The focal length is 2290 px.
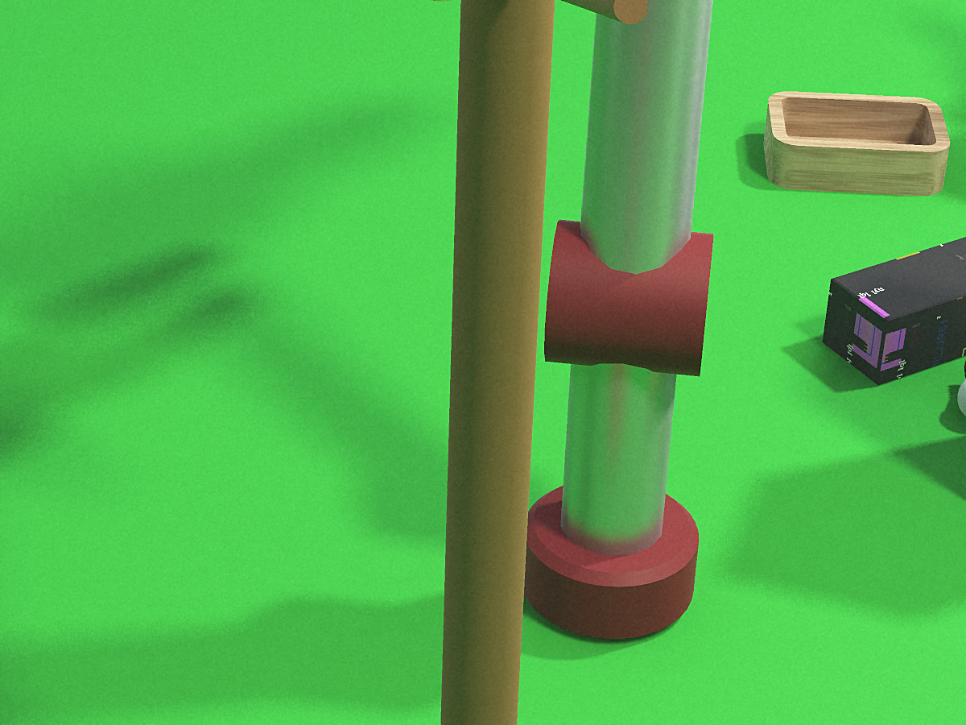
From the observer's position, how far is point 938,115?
50.32 inches

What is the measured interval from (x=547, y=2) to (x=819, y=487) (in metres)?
0.50

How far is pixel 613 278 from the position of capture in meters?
0.86

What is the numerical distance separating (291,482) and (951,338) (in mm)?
332

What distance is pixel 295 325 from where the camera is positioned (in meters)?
1.13

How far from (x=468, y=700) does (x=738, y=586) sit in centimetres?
30.1

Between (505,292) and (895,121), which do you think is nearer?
(505,292)

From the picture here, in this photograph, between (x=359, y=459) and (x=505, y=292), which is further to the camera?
(x=359, y=459)

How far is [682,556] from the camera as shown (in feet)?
3.04

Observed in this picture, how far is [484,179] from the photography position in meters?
0.59

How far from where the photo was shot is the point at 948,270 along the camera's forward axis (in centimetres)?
111.6

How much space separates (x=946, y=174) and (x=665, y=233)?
0.47 meters

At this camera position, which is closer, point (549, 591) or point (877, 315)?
point (549, 591)

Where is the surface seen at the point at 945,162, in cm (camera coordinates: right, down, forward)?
(25.3, -11.0, 125.2)

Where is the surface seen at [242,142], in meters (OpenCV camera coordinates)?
(-0.135, -0.124, 1.285)

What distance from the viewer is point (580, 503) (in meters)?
0.92

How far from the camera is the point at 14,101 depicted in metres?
1.32
